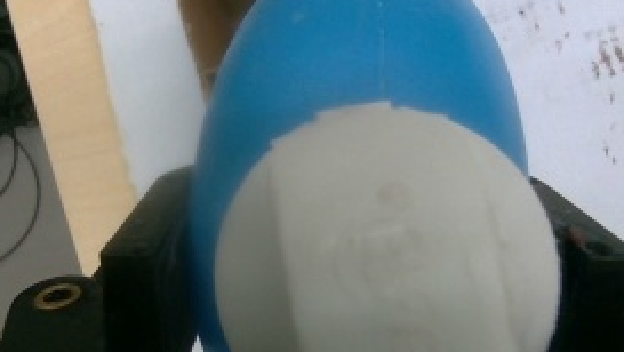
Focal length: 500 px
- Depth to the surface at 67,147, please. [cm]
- The distance from the camera to the surface at 67,147 is 45.7 centimeters.
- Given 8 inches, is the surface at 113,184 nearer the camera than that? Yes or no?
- no
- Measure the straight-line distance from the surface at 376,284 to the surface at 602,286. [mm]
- The surface at 376,284 and the surface at 602,286 sit about 41 millimeters from each other.
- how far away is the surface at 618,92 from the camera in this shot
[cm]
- The surface at 618,92 appears at a camera distance of 42.2 centimeters.
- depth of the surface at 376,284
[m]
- Looking through the camera, the surface at 376,284 is about 0.052 meters away.
